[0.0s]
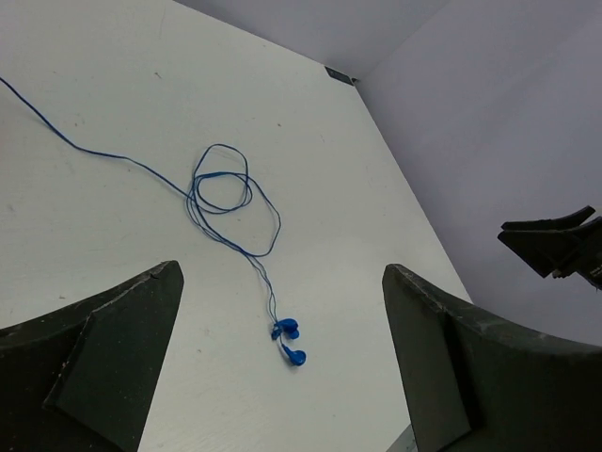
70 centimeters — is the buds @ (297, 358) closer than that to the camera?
yes
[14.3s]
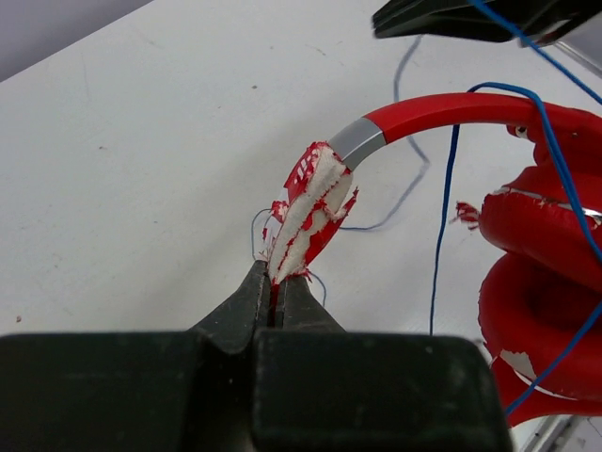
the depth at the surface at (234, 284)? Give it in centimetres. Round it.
Maybe 40 centimeters.
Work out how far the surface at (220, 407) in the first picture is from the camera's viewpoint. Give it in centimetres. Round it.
Roughly 33 centimeters.
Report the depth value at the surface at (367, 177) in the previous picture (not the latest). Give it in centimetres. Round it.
Its depth is about 74 centimeters.
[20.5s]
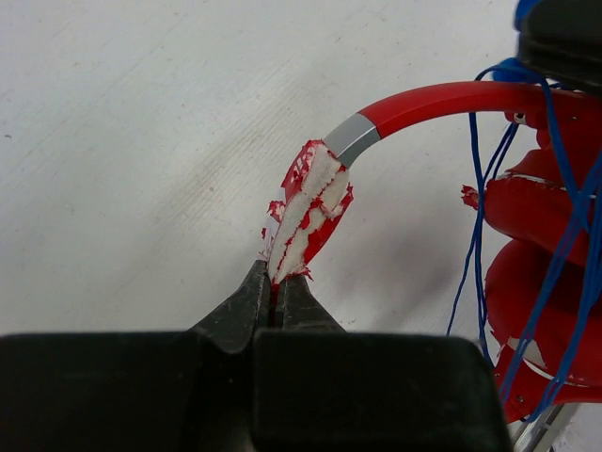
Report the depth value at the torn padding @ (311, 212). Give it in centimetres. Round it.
It's about 11 centimeters away.
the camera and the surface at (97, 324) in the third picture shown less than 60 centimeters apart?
yes
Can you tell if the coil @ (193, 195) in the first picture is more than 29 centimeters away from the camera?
yes
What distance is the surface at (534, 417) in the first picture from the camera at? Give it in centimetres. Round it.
6 centimeters or so.
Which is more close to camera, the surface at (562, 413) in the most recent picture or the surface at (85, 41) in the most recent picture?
The surface at (85, 41) in the most recent picture, it seems.
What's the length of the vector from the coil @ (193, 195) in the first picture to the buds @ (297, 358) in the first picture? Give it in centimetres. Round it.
About 21 centimeters apart.
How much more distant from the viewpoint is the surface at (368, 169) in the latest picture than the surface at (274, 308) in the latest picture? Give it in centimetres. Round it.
I'd say 17 centimeters.
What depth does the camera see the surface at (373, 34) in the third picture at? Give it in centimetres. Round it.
The depth is 27 centimeters.
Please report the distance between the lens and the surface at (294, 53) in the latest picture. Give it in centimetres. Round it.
Around 26 centimeters.
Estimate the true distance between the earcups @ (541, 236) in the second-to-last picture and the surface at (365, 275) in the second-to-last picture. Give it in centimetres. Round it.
I get 29 centimeters.
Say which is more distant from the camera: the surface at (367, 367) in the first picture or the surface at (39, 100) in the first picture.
The surface at (367, 367) in the first picture, by depth.
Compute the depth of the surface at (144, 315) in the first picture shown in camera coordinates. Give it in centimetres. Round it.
12 centimeters.
